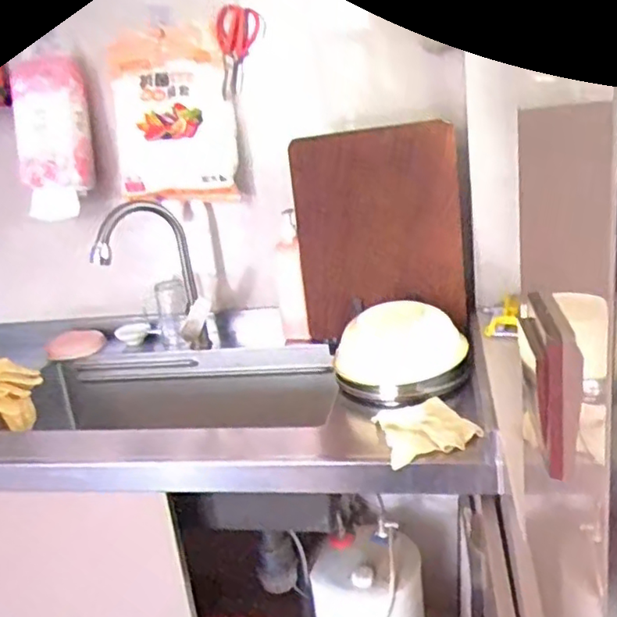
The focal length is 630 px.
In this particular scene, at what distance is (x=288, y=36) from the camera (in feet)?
4.676

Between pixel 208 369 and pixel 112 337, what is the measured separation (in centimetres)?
27.8

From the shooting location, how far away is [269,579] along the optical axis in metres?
1.278

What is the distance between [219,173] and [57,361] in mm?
574

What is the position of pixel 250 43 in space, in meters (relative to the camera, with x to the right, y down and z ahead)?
(-0.126, -0.574, 1.358)

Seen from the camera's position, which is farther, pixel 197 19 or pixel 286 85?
pixel 286 85

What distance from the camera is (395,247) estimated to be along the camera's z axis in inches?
47.33

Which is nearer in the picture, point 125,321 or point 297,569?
point 297,569

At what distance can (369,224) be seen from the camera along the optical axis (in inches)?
47.29

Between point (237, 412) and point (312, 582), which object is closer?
point (312, 582)

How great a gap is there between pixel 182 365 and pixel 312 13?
875mm

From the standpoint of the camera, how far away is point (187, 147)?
52.64 inches

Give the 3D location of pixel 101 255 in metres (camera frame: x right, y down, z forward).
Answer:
(-0.430, -0.111, 1.301)

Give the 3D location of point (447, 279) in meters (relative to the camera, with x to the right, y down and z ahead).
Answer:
(0.262, -0.055, 1.188)

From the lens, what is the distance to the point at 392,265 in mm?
1209

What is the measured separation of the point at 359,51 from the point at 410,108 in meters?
0.224

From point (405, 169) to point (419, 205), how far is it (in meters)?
0.071

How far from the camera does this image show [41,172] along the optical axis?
140.8cm

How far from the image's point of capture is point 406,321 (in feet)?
3.608

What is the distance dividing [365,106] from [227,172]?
478 millimetres

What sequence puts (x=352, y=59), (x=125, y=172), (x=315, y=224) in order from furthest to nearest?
(x=352, y=59), (x=125, y=172), (x=315, y=224)

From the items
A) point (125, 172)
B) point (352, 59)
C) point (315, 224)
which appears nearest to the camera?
point (315, 224)

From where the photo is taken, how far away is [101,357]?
1513 millimetres
